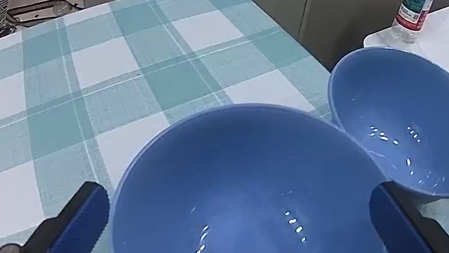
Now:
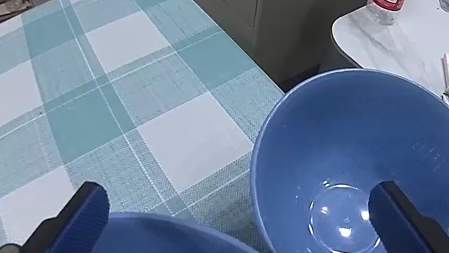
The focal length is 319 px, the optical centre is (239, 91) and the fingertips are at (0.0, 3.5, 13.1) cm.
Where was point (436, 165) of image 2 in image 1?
out of view
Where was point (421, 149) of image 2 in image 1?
[442, 124]
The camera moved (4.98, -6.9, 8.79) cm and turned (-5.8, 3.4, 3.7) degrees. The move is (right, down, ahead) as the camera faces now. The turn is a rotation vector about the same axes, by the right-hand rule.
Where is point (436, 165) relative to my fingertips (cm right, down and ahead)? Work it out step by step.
Match in image 1: out of view, so can't triangulate
Estimated depth ≈ 20.3 cm
Right of the camera ≈ 14.8 cm
Down from the camera ≈ 5.6 cm
Offset = (right, down, depth) − fingertips = (14.8, 5.6, 20.3) − (0.0, 3.5, 13.1) = (14.8, 2.1, 7.2) cm
Would the fingertips close on that exact spot? no
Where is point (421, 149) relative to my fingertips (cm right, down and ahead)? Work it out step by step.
Match in image 1: (442, 124)
Lens distortion: too large to triangulate
Estimated depth ≈ 21.1 cm
Right of the camera ≈ 13.8 cm
Down from the camera ≈ 4.4 cm
Offset = (right, down, depth) − fingertips = (13.8, 4.4, 21.1) − (0.0, 3.5, 13.1) = (13.8, 0.9, 8.0) cm
Would the fingertips close on that exact spot? no
